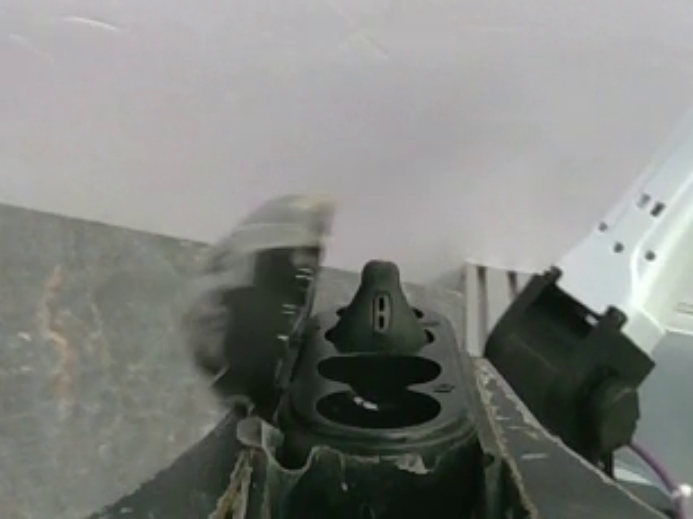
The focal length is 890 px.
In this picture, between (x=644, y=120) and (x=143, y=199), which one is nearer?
(x=644, y=120)

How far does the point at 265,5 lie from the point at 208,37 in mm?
57

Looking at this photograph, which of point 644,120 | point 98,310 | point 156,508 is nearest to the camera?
point 156,508

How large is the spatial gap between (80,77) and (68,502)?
416mm

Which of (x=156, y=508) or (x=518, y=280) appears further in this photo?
(x=518, y=280)

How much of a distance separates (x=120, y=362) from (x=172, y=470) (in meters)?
0.55

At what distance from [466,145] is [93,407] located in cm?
38.7

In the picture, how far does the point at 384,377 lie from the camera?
12.8 centimetres

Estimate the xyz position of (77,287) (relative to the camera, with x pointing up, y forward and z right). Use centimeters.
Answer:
(-2.2, 70.8, -21.1)

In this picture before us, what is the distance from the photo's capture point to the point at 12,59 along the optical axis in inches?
31.16

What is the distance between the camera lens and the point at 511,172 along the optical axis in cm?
78.5

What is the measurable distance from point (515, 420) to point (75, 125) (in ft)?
2.49

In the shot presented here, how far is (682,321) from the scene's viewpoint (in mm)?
792

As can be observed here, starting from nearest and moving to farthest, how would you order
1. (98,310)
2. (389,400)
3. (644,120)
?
(389,400)
(98,310)
(644,120)

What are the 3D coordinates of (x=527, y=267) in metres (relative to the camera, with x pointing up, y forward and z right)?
(-0.007, 0.826, 0.171)

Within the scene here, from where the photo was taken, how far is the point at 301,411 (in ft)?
0.39

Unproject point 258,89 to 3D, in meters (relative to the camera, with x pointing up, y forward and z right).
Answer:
(0.148, 0.775, -0.076)

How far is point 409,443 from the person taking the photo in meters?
0.10

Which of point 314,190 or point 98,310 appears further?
point 314,190

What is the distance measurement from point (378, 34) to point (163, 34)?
0.18m

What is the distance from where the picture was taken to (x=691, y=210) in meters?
0.46

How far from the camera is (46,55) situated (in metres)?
0.79

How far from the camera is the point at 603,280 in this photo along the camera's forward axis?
1.554 ft
